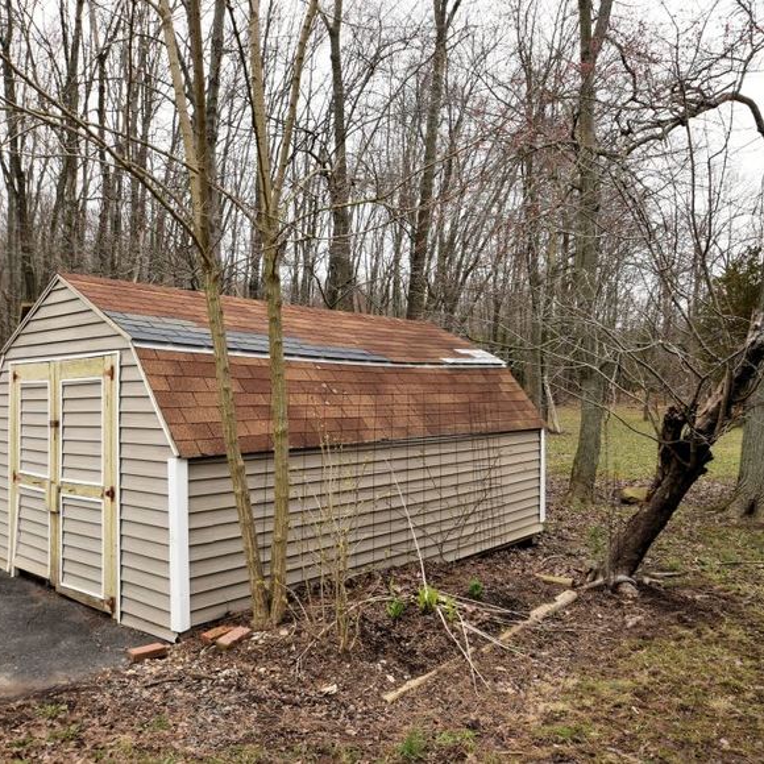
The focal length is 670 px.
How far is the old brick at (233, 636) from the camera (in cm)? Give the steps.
Endpoints: (217, 647), (248, 627)
Actual size ≈ 23.0 cm
Size in the image = √((248 − 217)² + (647 − 627)²) = 37 px
Distance from the camera = focal length × actual size / size in the image = 670 × 23.0 / 37 = 416.5 cm
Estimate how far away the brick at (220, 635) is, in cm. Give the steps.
Endpoints: (200, 636), (240, 636)
Actual size ≈ 25.8 cm
Size in the image = 240 − 200 = 40 px
Distance from the camera = focal length × actual size / size in the image = 670 × 25.8 / 40 = 432.1 cm
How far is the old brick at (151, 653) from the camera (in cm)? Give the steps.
Endpoints: (128, 655), (169, 648)
Actual size ≈ 25.4 cm
Size in the image = √((169 − 128)² + (655 − 648)²) = 42 px
Distance from the camera = focal length × actual size / size in the image = 670 × 25.4 / 42 = 405.2 cm
